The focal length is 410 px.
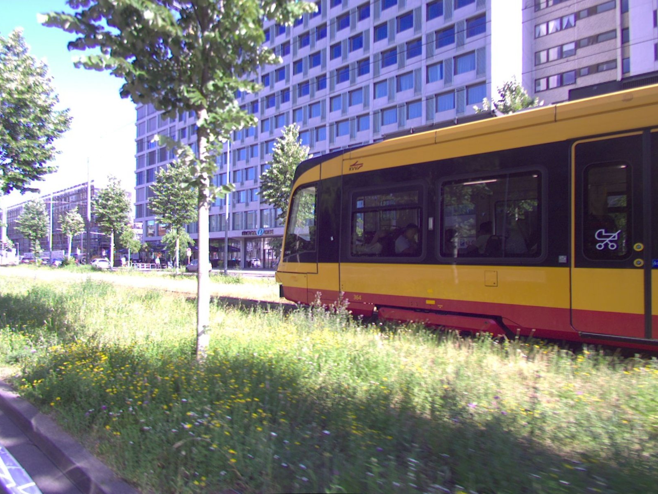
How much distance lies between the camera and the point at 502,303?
5.75 meters

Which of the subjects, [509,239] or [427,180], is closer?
[509,239]

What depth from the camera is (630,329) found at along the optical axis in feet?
15.9

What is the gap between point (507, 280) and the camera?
18.6 feet

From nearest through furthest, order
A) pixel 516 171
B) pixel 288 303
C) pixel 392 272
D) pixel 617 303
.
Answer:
pixel 617 303 < pixel 516 171 < pixel 392 272 < pixel 288 303

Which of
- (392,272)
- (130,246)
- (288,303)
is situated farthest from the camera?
(130,246)

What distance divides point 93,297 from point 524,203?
1005cm

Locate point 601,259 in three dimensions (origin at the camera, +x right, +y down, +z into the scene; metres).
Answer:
(3.28, 0.15, 5.03)

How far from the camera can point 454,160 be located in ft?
20.6

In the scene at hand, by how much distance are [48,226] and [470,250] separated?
5214 cm

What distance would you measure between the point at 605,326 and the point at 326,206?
18.4 ft

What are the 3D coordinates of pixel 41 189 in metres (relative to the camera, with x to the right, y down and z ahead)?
(-8.50, -1.65, 11.91)

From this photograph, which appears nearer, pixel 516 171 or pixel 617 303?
pixel 617 303

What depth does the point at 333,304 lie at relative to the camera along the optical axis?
757 centimetres

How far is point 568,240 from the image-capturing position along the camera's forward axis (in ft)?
17.0

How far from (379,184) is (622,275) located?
142 inches

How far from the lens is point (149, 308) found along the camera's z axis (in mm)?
10102

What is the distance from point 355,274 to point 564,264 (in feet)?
10.6

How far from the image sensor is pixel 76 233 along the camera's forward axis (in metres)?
39.0

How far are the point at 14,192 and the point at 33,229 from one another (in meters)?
40.7

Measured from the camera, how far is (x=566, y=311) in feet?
17.3

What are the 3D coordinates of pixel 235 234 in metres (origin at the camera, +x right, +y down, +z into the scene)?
(-12.56, -1.70, 54.97)
